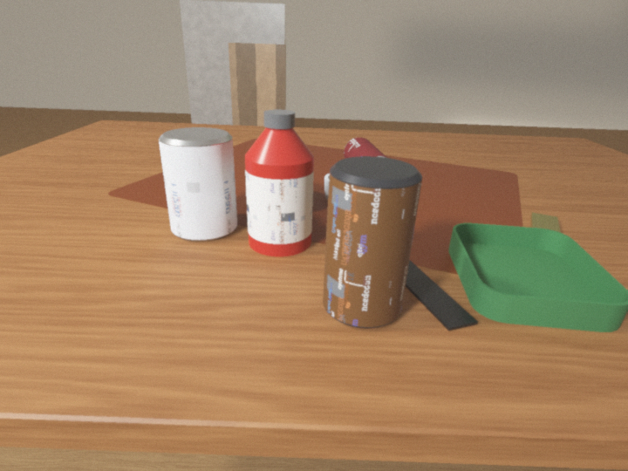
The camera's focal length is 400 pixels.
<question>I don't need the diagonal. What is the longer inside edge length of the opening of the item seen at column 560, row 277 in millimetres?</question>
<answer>137</answer>
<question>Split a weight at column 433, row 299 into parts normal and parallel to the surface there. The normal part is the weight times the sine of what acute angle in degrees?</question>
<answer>90</answer>
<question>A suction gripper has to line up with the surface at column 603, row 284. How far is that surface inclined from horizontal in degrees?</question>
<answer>90</answer>
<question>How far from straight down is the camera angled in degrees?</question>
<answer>64</answer>
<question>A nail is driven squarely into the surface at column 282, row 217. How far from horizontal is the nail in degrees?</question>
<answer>0</answer>
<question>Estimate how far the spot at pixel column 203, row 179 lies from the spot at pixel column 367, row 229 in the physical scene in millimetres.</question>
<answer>203</answer>
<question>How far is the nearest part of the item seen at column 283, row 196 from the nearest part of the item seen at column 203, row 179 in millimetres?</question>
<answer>21</answer>
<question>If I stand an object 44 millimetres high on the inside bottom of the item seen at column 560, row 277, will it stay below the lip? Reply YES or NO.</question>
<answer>NO</answer>
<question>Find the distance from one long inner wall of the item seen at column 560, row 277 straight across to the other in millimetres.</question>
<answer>116</answer>
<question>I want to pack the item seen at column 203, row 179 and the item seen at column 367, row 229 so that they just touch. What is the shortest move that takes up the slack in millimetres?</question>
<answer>149</answer>
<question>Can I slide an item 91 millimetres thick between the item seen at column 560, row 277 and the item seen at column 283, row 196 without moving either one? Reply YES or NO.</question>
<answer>YES</answer>
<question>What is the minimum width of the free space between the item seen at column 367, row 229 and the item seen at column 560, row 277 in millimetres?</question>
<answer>63</answer>
